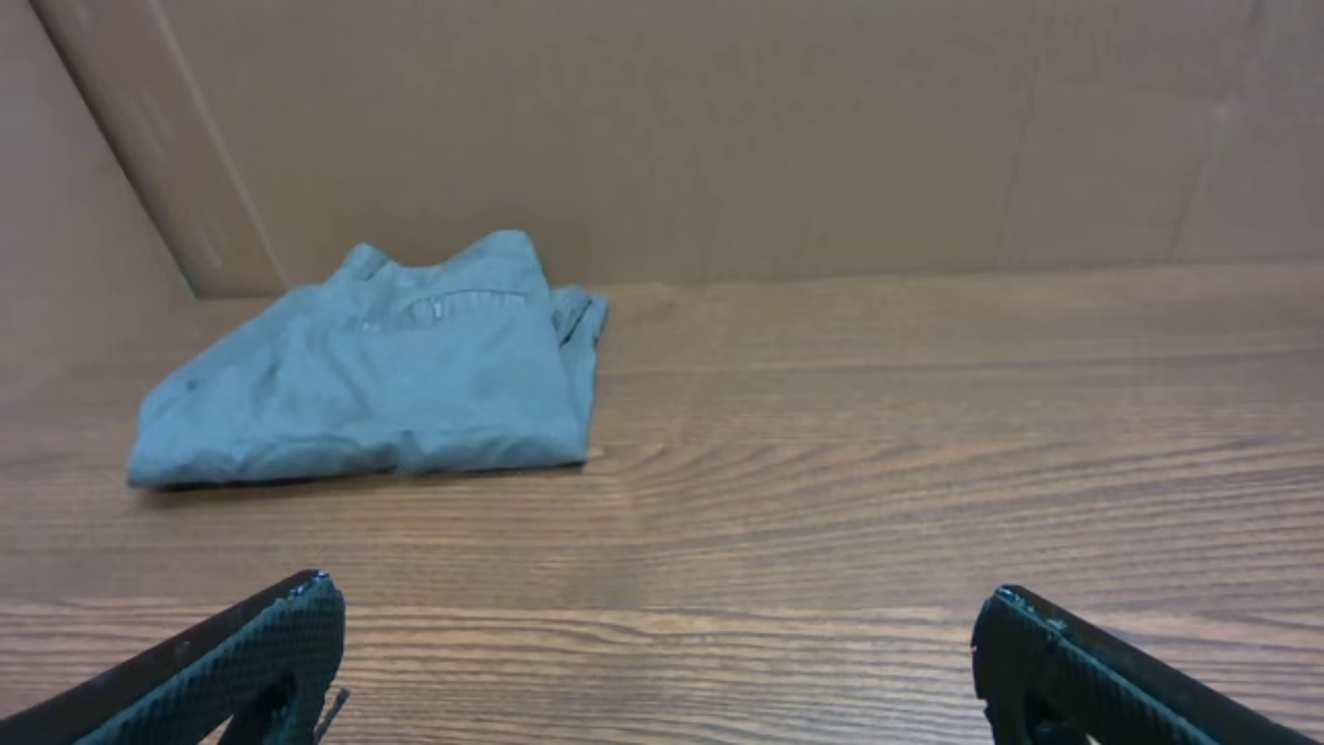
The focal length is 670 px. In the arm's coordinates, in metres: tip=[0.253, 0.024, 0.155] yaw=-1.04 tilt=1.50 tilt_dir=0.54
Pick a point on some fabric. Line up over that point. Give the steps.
Fabric: at (406, 371)
Going straight down, the gripper lands: below the image
Error right in the image ~ -0.178 m
Error up in the image ~ 0.312 m
Image right, in the arm's axes = (cos(yaw), sin(yaw)) = (cos(-1.04), sin(-1.04)) = (0.506, -0.862)
Image up, in the arm's axes = (-sin(yaw), cos(yaw)) = (0.862, 0.506)
Move = error right * image right + error up * image up = -0.178 * (0.506, -0.862) + 0.312 * (0.862, 0.506) = (0.179, 0.311) m
Goal = tip + move = (0.253, 0.024) + (0.179, 0.311) = (0.432, 0.335) m
Length of the move = sqrt(0.179**2 + 0.311**2) = 0.359 m
Lined up already (within 0.02 m)? 0.359 >= 0.02, so no
